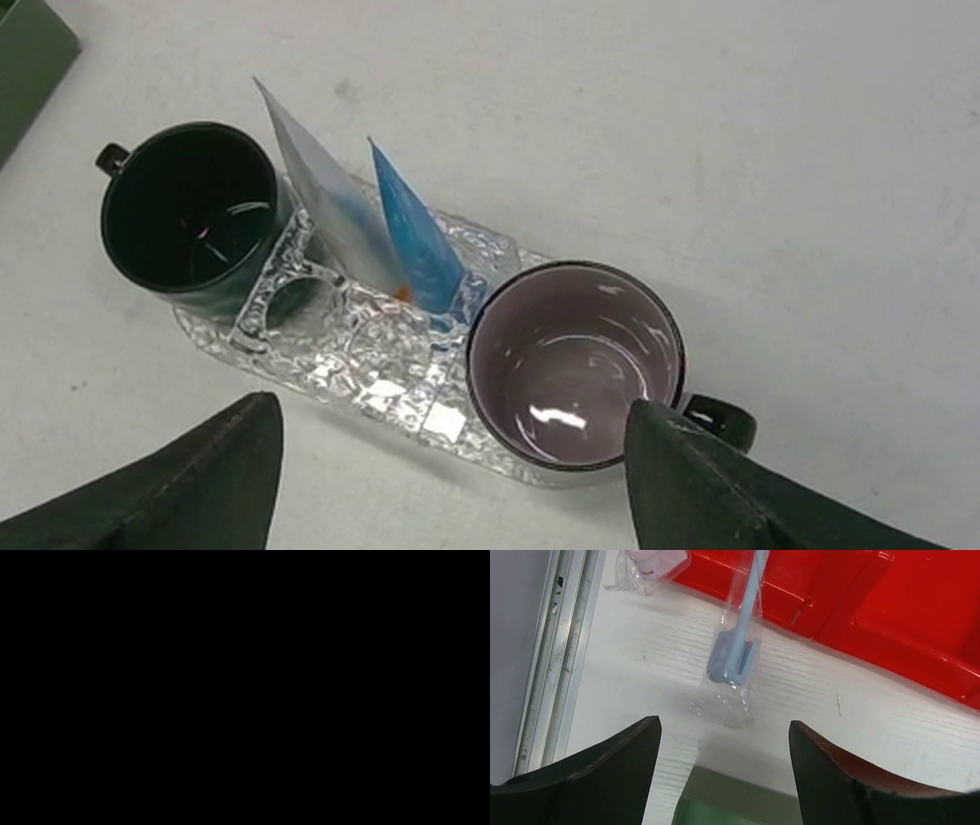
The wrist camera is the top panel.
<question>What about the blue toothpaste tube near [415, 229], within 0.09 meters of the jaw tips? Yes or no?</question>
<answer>No</answer>
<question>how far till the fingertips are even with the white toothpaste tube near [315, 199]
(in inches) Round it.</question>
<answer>6</answer>
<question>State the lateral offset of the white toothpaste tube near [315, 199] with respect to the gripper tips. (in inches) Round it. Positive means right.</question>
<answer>-2</answer>
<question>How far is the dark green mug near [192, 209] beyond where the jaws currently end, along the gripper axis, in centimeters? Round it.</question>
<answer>25</answer>
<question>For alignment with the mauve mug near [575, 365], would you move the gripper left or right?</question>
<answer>right</answer>
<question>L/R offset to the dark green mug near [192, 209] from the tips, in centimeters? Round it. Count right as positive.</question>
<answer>-15</answer>
